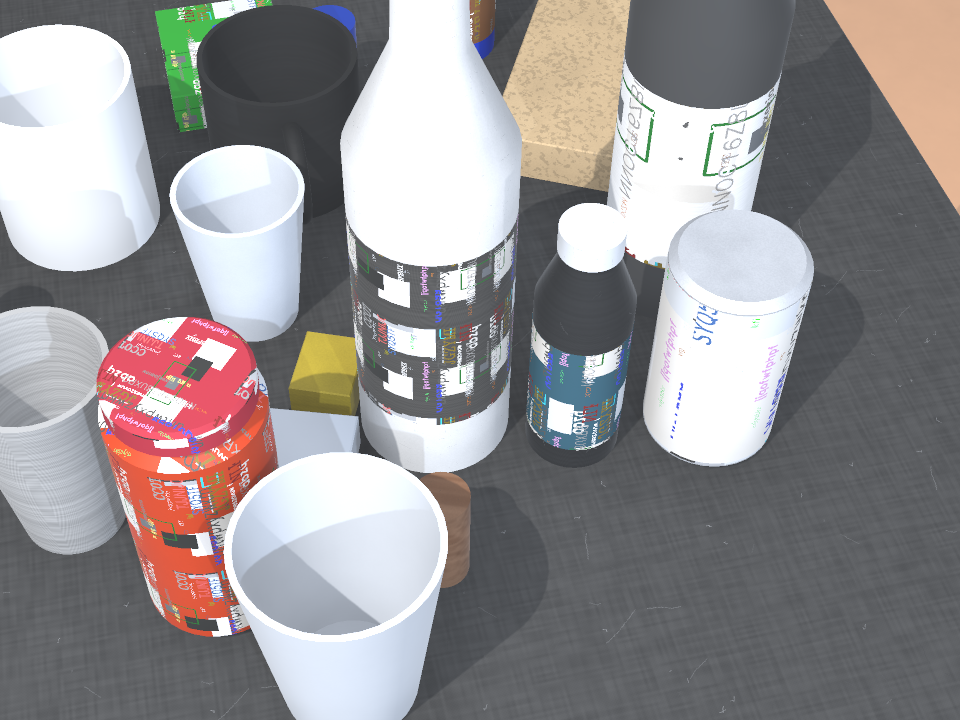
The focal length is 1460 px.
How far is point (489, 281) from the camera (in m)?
0.637
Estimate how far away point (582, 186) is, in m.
0.863
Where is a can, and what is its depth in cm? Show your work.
Pixel: (725, 335)
Opposite edges: (657, 319), (790, 356)
Span in pixels = sqrt((790 - 657)^2 + (356 - 319)^2) = 138 px
Physical span ≈ 6.4 cm
Depth = focal length * physical span / span in pixels = 1460 * 6.4 / 138 = 67.7 cm
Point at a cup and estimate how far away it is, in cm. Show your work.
Pixel: (247, 262)
Opposite edges: (184, 240), (301, 246)
Span in pixels = sqrt((301 - 184)^2 + (246 - 240)^2) = 117 px
Physical span ≈ 5.9 cm
Depth = focal length * physical span / span in pixels = 1460 * 5.9 / 117 = 73.6 cm
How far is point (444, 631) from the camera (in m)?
0.674
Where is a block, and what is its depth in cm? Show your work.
Pixel: (326, 375)
Opposite edges: (322, 412), (329, 334)
Span in pixels = sqrt((329 - 322)^2 + (412 - 334)^2) = 78 px
Physical span ≈ 4.2 cm
Depth = focal length * physical span / span in pixels = 1460 * 4.2 / 78 = 78.6 cm
